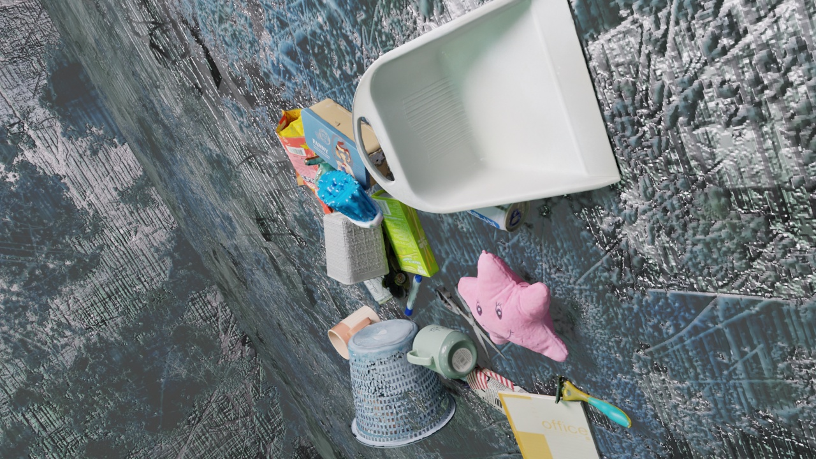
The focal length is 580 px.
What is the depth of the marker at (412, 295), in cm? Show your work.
Opposite edges: (418, 275), (406, 316)
Real span parallel to the image plane ≈ 8.3 cm
Span in the image = √((418 − 406)² + (316 − 275)²) = 43 px
Depth = focal length × real span ÷ span in the image = 580 × 8.3 ÷ 43 = 112.0 cm
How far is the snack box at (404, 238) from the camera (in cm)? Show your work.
Opposite edges: (387, 193), (421, 275)
Real span parallel to the image plane ≈ 15.5 cm
Span in the image = √((421 − 387)² + (275 − 193)²) = 89 px
Depth = focal length × real span ÷ span in the image = 580 × 15.5 ÷ 89 = 101.0 cm
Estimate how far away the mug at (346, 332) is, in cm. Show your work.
Opposite edges: (370, 307), (335, 349)
Real span parallel to the image plane ≈ 12.6 cm
Span in the image = √((370 − 335)² + (349 − 307)²) = 55 px
Depth = focal length × real span ÷ span in the image = 580 × 12.6 ÷ 55 = 132.9 cm
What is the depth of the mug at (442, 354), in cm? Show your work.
Opposite edges: (414, 338), (476, 364)
Real span parallel to the image plane ≈ 12.0 cm
Span in the image = √((476 − 414)² + (364 − 338)²) = 67 px
Depth = focal length × real span ÷ span in the image = 580 × 12.0 ÷ 67 = 103.9 cm
